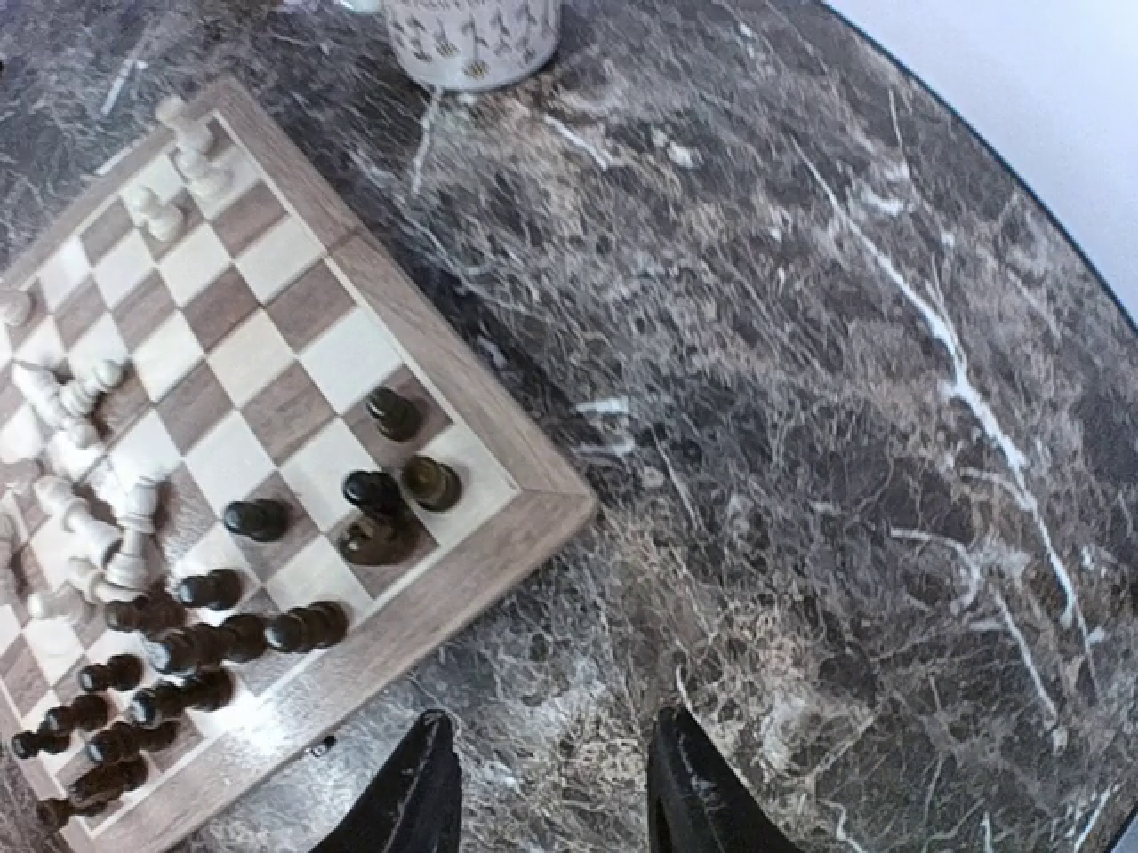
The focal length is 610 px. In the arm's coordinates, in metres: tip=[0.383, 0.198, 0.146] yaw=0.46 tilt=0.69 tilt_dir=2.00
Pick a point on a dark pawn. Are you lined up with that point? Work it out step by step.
Dark pawn: at (258, 519)
Where the gripper would land if lowered straight down: (547, 651)
Error right in the picture ≈ -0.097 m
Error up in the picture ≈ 0.043 m
Picture right, in the arm's axes = (cos(yaw), sin(yaw)) = (cos(0.46), sin(0.46)) = (0.896, 0.444)
Picture up, in the arm's axes = (-sin(yaw), cos(yaw)) = (-0.444, 0.896)
Move = error right * picture right + error up * picture up = -0.097 * (0.896, 0.444) + 0.043 * (-0.444, 0.896) = (-0.106, -0.005) m
New position = tip + move = (0.383, 0.198) + (-0.106, -0.005) = (0.277, 0.193) m
Distance to move = sqrt((-0.106)^2 + (-0.005)^2) = 0.106 m
Lined up (within 0.02 m)? 0.106 >= 0.02, so no
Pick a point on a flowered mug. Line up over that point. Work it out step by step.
Flowered mug: at (472, 45)
Where the gripper would land if lowered straight down: (547, 651)
Error right in the picture ≈ -0.034 m
Error up in the picture ≈ 0.250 m
Picture right, in the arm's axes = (cos(yaw), sin(yaw)) = (cos(0.46), sin(0.46)) = (0.896, 0.444)
Picture up, in the arm's axes = (-sin(yaw), cos(yaw)) = (-0.444, 0.896)
Move = error right * picture right + error up * picture up = -0.034 * (0.896, 0.444) + 0.250 * (-0.444, 0.896) = (-0.141, 0.209) m
New position = tip + move = (0.383, 0.198) + (-0.141, 0.209) = (0.242, 0.407) m
Distance to move = sqrt((-0.141)^2 + 0.209^2) = 0.252 m
Lined up to begin with (within 0.02 m)? 0.252 >= 0.02, so no
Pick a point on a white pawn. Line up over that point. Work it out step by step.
White pawn: at (191, 134)
Where the gripper would land if lowered straight down: (547, 651)
Error right in the picture ≈ -0.166 m
Error up in the picture ≈ 0.215 m
Picture right, in the arm's axes = (cos(yaw), sin(yaw)) = (cos(0.46), sin(0.46)) = (0.896, 0.444)
Picture up, in the arm's axes = (-sin(yaw), cos(yaw)) = (-0.444, 0.896)
Move = error right * picture right + error up * picture up = -0.166 * (0.896, 0.444) + 0.215 * (-0.444, 0.896) = (-0.244, 0.119) m
New position = tip + move = (0.383, 0.198) + (-0.244, 0.119) = (0.139, 0.317) m
Distance to move = sqrt((-0.244)^2 + 0.119^2) = 0.271 m
Lined up to begin with (within 0.02 m)? 0.271 >= 0.02, so no
